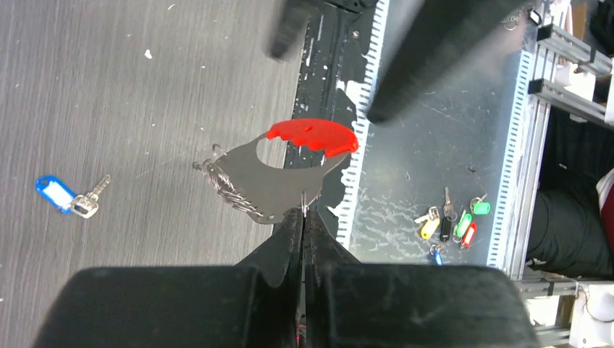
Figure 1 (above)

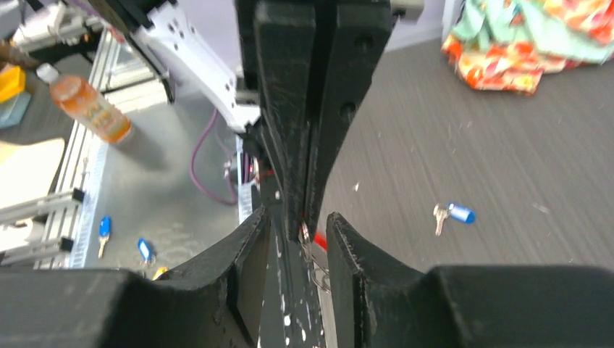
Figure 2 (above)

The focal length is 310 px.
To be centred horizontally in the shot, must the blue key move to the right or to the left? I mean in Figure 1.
right
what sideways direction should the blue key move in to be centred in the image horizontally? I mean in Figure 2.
left
